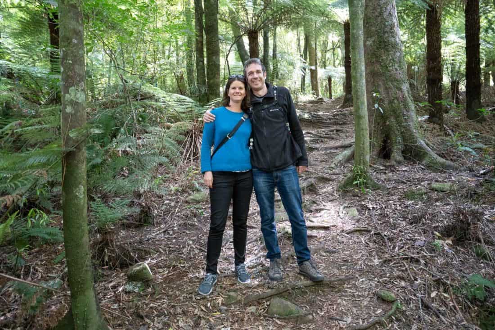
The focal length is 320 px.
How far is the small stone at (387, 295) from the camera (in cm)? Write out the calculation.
Endpoints: (376, 292), (396, 300)
True size ~ 18.5 cm
Size in pixels = sqrt((396 - 376)**2 + (300 - 292)**2) = 22 px
Distance = focal length * true size / size in pixels = 320 * 18.5 / 22 = 269.1 cm
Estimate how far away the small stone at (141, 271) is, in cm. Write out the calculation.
Endpoints: (126, 273), (152, 273)
True size ~ 24.4 cm
Size in pixels = 152 - 126 = 26 px
Distance = focal length * true size / size in pixels = 320 * 24.4 / 26 = 300.3 cm
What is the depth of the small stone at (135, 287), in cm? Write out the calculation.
Endpoints: (123, 287), (145, 287)
True size ~ 20.3 cm
Size in pixels = 145 - 123 = 22 px
Distance = focal length * true size / size in pixels = 320 * 20.3 / 22 = 295.3 cm
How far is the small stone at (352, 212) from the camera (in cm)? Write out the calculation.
Endpoints: (346, 212), (358, 212)
True size ~ 16.1 cm
Size in pixels = 358 - 346 = 12 px
Distance = focal length * true size / size in pixels = 320 * 16.1 / 12 = 429.3 cm
